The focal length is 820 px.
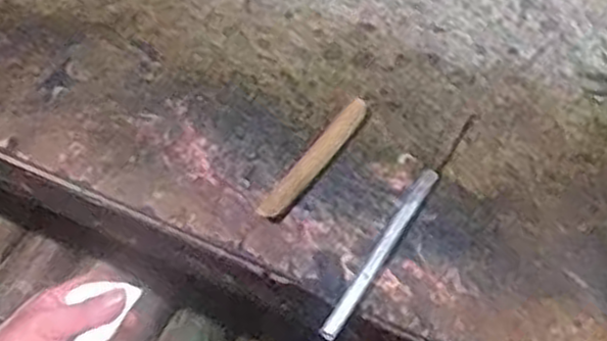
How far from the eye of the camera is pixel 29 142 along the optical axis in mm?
712

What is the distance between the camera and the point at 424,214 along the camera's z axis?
0.67m

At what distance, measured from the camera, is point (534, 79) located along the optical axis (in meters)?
0.75

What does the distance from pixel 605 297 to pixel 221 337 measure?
1.626 ft

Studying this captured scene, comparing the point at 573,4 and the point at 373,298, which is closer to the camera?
the point at 373,298

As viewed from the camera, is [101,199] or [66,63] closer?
[101,199]

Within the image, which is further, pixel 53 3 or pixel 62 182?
pixel 53 3

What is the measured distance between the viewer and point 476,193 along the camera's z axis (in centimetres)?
68.9

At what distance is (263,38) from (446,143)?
0.20 meters

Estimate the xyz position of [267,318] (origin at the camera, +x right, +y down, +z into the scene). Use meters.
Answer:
(-0.045, 0.181, 0.994)

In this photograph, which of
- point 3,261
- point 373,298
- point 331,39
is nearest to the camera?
point 373,298

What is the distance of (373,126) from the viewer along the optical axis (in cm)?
71.7

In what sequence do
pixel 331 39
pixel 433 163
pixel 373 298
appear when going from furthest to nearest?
pixel 331 39 > pixel 433 163 > pixel 373 298

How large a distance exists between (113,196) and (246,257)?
0.409ft

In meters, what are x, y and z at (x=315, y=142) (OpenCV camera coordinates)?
(0.010, -0.024, 0.705)

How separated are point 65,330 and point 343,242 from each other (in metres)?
0.23

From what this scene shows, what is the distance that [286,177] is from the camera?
0.69 metres

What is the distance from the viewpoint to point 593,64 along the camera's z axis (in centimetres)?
76.0

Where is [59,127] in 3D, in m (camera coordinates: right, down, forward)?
(-0.215, -0.038, 0.718)

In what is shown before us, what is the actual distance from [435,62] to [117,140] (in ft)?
0.98

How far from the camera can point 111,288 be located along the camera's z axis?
1.918 feet

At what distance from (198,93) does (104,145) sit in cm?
9.7

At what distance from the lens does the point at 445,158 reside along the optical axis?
0.70 m
